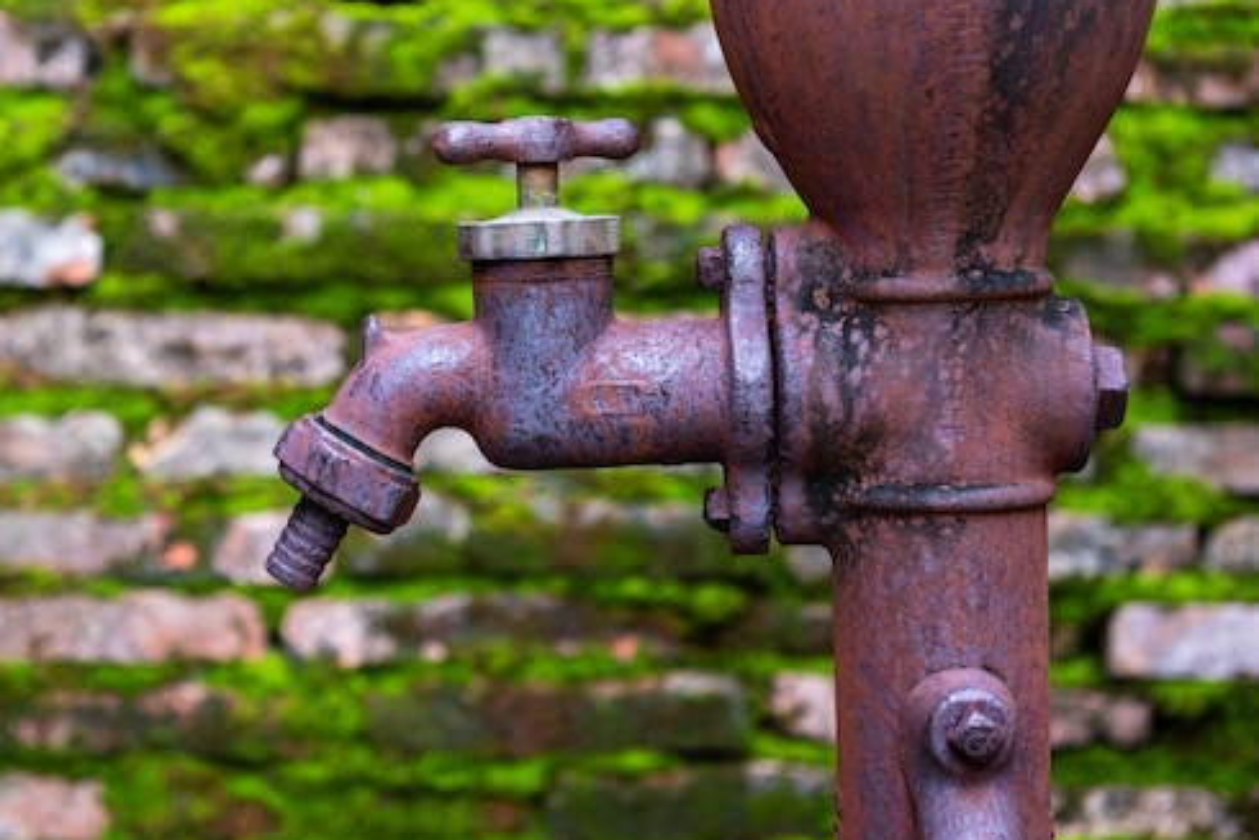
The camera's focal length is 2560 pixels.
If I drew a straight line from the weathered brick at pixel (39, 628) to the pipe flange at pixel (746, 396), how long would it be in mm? About 526 mm, straight-line.
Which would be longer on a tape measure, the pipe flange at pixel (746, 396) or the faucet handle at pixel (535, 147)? The pipe flange is the bigger object.
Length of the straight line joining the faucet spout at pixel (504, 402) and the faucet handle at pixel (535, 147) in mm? It comes to 75 mm.
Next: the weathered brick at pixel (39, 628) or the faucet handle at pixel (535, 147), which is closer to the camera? The faucet handle.
